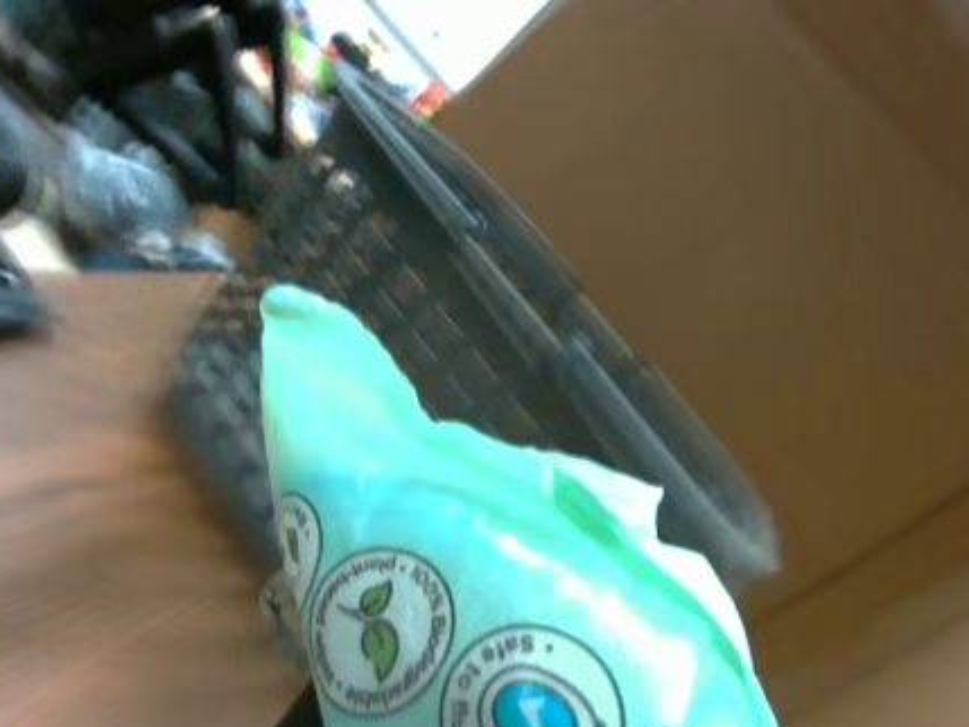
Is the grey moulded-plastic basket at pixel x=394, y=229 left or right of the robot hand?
Left.
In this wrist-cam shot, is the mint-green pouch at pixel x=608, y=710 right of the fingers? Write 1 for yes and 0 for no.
1
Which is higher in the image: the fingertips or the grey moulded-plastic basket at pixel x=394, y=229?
The grey moulded-plastic basket at pixel x=394, y=229.
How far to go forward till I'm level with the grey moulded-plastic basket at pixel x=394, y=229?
38cm.
